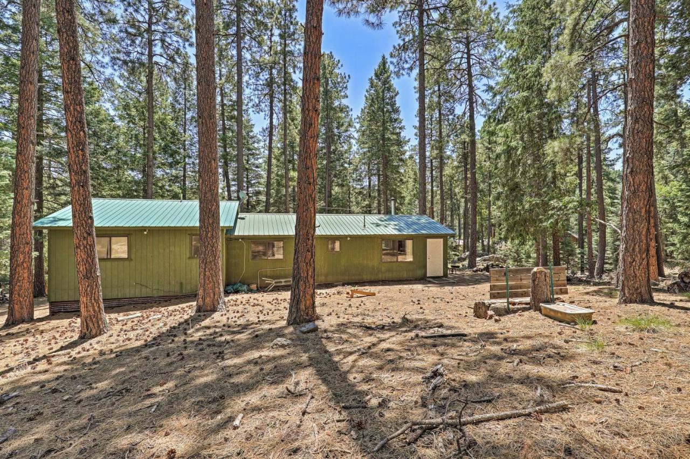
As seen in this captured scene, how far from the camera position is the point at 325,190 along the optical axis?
2317cm

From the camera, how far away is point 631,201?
18.9ft

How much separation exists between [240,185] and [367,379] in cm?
1292

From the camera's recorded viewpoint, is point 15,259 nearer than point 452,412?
No

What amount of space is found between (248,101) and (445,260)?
15322mm

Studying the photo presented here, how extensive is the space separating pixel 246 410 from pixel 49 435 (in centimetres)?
172

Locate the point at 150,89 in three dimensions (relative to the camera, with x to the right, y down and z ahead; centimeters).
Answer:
(-995, -714, 1429)

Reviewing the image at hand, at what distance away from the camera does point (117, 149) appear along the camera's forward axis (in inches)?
604

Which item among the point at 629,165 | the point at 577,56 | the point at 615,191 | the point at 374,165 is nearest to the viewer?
the point at 629,165

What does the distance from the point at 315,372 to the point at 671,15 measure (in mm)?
12546

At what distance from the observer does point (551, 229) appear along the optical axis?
11289 mm

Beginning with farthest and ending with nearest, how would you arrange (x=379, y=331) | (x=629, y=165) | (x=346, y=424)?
(x=629, y=165) > (x=379, y=331) > (x=346, y=424)

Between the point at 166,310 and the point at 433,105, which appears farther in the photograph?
the point at 433,105

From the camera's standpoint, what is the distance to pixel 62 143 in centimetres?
1112

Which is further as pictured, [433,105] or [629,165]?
[433,105]

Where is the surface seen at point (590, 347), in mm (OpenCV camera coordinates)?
(3104, 1499, 3547)

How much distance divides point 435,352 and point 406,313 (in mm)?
2321

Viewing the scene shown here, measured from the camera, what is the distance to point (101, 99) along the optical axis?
1234 cm

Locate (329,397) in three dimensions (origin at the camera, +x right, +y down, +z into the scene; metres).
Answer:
(-0.15, 1.63, 2.71)

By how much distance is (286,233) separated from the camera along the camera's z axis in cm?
1118

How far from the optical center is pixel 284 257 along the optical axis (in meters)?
11.4

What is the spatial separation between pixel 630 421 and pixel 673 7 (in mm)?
11704

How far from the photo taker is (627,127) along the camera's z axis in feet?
19.6
